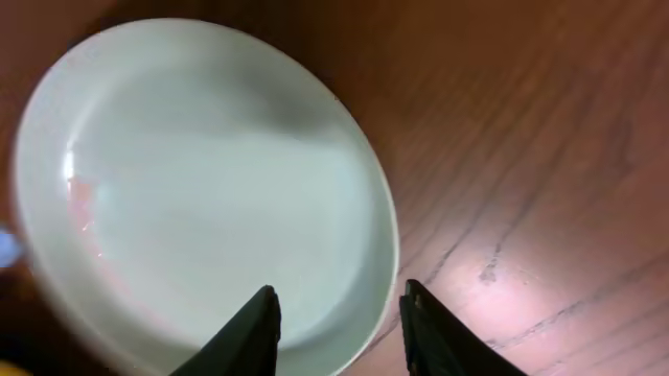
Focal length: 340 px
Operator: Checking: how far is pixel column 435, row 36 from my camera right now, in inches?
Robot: Seen from the camera, pixel column 435, row 36 lies at a depth of 5.6 inches.
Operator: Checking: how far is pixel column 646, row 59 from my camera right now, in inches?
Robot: Seen from the camera, pixel column 646, row 59 lies at a depth of 5.3 inches.
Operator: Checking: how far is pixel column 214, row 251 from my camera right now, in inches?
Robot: Seen from the camera, pixel column 214, row 251 lies at a depth of 7.2 inches.
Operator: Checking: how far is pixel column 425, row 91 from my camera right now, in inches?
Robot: Seen from the camera, pixel column 425, row 91 lies at a depth of 5.9 inches.
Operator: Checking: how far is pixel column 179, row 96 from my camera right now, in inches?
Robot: Seen from the camera, pixel column 179, row 96 lies at a depth of 6.3 inches.
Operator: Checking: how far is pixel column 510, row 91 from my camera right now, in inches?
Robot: Seen from the camera, pixel column 510, row 91 lies at a depth of 5.7 inches.
